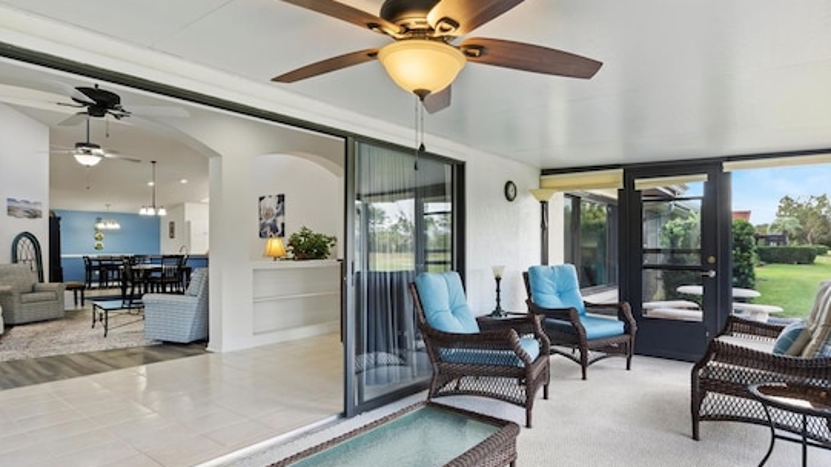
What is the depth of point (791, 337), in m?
2.998
